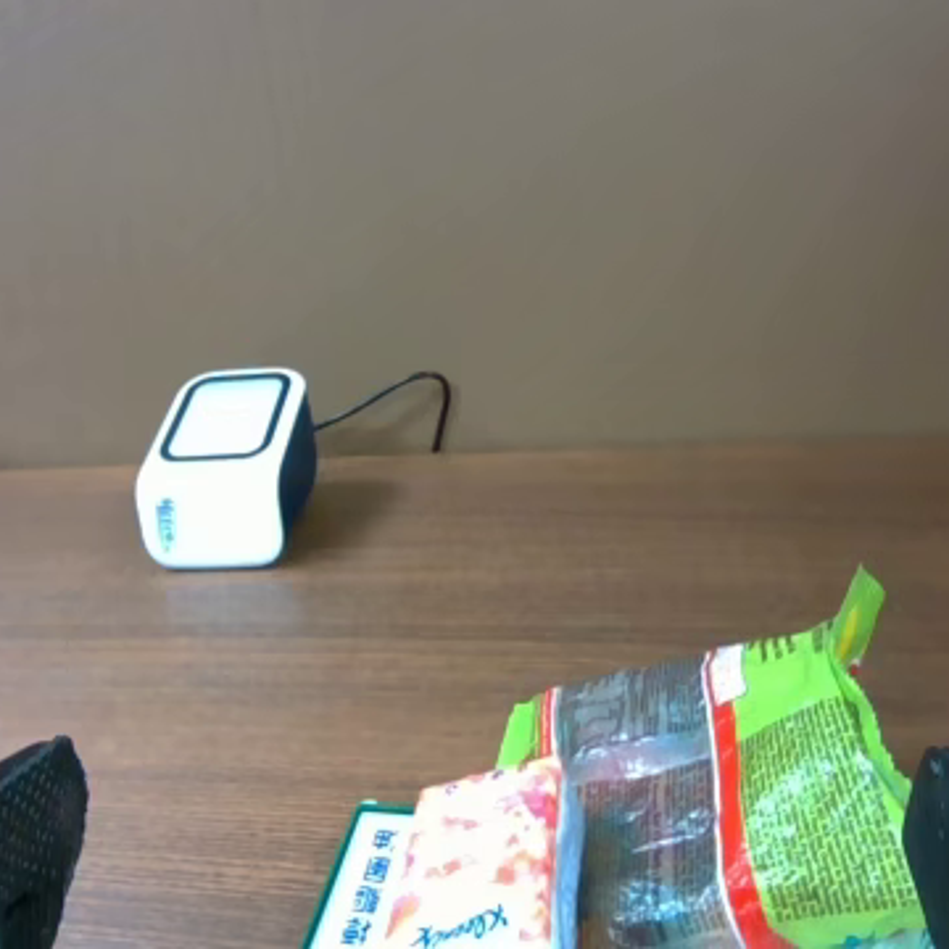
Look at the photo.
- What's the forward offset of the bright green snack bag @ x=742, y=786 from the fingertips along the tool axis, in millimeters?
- About 123 millimetres along the axis.
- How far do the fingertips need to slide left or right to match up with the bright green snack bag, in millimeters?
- Best guess: 74 millimetres to the right.
